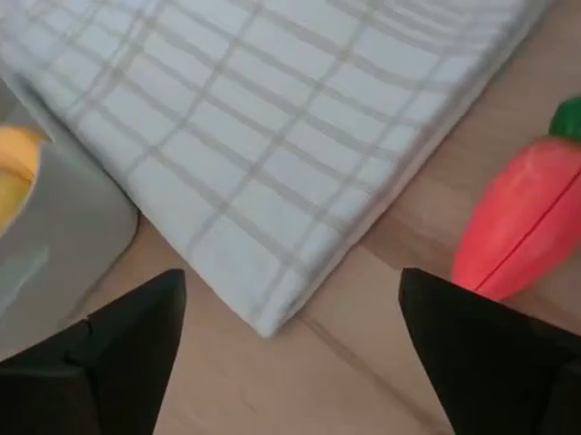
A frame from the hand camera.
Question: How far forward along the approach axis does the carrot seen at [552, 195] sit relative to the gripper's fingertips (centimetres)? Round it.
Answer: About 3 centimetres.

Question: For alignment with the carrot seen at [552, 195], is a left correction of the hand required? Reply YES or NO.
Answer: NO.

